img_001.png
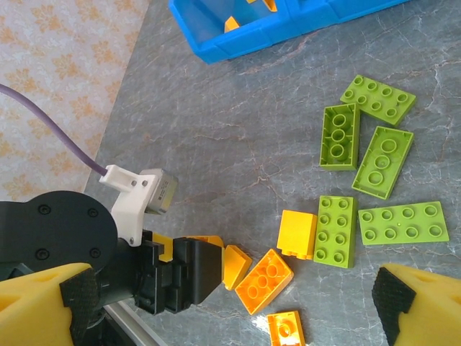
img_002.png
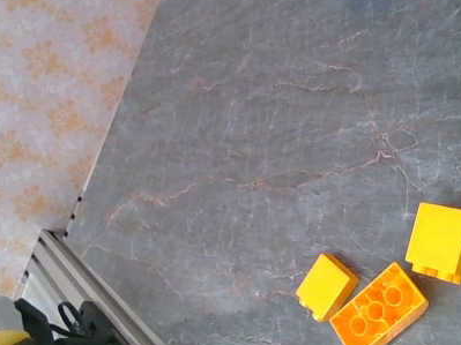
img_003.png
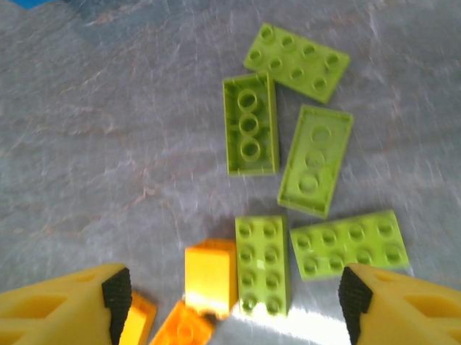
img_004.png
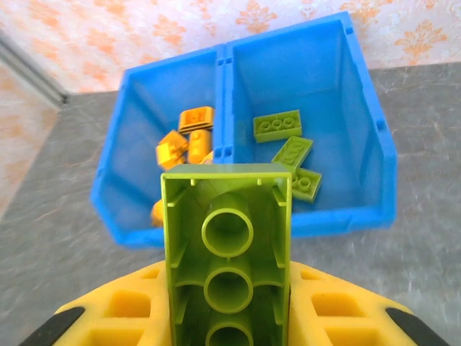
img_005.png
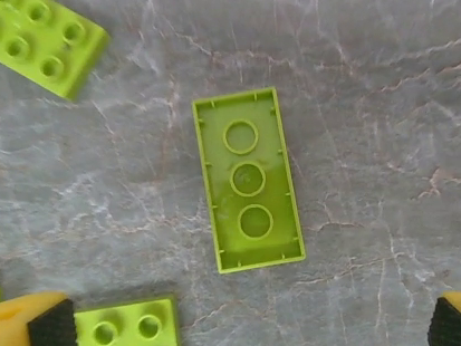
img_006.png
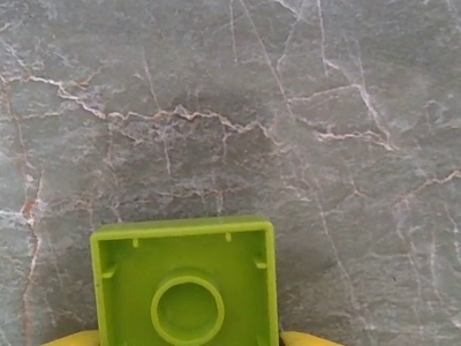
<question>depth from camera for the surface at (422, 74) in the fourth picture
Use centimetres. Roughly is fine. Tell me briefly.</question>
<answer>Around 39 cm.</answer>
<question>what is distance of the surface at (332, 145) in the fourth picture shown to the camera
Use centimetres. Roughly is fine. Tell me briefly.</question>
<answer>Maybe 37 cm.</answer>
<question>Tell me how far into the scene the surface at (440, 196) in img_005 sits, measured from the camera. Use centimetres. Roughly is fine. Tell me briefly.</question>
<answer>17 cm, roughly.</answer>
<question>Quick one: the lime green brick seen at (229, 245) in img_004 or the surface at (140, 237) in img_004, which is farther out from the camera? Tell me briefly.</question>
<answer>It would be the surface at (140, 237) in img_004.</answer>
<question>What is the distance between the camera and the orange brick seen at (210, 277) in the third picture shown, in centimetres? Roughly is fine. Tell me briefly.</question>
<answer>It's roughly 18 cm from the lens.</answer>
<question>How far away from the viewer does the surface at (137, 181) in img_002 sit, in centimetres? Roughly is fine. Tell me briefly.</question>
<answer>The camera is 58 cm from the surface at (137, 181) in img_002.</answer>
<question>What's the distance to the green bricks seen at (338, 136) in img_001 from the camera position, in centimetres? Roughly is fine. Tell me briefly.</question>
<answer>It's about 29 cm away.</answer>
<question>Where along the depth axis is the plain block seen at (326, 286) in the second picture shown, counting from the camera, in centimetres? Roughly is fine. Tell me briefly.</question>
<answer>Roughly 33 cm from the viewpoint.</answer>
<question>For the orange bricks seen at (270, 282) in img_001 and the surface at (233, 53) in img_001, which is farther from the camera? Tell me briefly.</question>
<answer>The surface at (233, 53) in img_001, it's more distant.</answer>
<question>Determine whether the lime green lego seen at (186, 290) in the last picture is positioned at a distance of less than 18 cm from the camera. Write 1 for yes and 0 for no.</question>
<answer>1</answer>
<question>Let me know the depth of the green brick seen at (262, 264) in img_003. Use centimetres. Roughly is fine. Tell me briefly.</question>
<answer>Close to 18 cm.</answer>
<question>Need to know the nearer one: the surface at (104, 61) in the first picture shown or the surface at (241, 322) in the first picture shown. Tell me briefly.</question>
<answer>It looks like the surface at (241, 322) in the first picture shown is nearer.</answer>
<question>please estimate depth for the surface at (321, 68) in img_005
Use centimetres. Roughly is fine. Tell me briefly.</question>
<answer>17 cm from the camera.</answer>
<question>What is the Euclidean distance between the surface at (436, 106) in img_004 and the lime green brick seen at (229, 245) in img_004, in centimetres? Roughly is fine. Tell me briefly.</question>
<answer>40 cm or so.</answer>
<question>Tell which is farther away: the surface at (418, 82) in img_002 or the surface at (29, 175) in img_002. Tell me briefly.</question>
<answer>the surface at (29, 175) in img_002</answer>
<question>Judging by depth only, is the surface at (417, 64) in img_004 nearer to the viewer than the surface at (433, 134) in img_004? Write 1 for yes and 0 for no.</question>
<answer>0</answer>
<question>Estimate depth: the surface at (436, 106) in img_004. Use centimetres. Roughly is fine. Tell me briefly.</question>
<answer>About 36 cm.</answer>
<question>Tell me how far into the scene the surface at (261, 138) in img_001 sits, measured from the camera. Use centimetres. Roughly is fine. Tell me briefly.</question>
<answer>Close to 36 cm.</answer>
